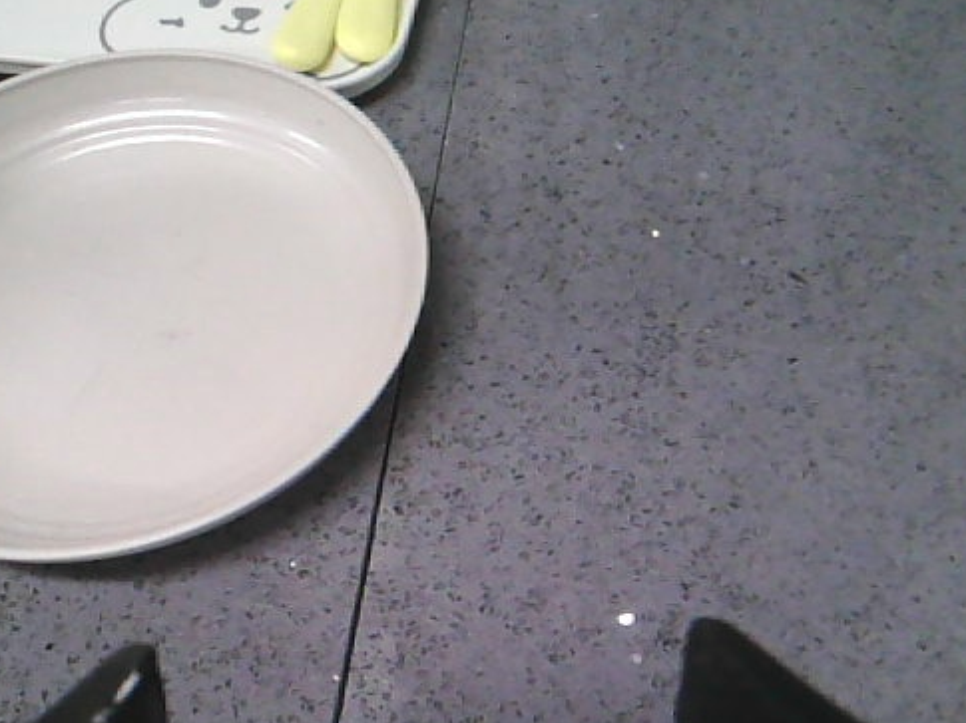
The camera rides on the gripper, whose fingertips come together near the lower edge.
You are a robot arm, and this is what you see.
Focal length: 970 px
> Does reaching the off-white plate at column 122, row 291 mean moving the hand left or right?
left
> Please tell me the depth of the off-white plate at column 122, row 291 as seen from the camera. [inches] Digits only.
13.0
